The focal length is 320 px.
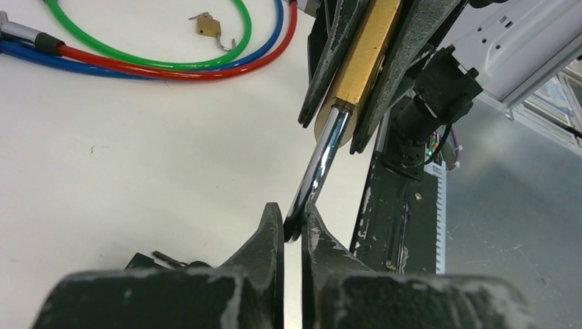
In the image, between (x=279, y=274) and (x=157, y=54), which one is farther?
(x=157, y=54)

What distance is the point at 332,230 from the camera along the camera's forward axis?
0.386m

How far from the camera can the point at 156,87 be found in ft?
1.384

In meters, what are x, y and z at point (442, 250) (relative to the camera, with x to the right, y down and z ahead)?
(0.206, 0.117, 0.423)

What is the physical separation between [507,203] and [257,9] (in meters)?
0.574

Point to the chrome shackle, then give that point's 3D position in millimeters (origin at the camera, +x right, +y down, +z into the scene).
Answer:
(322,163), at (12, 0, 124)

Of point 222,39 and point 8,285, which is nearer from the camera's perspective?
point 8,285

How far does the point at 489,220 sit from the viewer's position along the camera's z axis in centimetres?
49.1

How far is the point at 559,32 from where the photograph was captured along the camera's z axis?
618 mm

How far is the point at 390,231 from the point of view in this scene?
1.356 ft

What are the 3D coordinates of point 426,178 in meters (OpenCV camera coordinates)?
(0.214, 0.022, 0.494)

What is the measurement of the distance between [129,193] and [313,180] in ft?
0.891

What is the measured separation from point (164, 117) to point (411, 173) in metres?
0.357

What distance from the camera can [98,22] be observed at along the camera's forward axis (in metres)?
0.454

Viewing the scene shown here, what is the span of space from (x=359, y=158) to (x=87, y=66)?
376 millimetres

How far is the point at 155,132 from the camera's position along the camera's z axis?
38.2 centimetres

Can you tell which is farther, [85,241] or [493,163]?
[493,163]

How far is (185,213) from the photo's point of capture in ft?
1.106
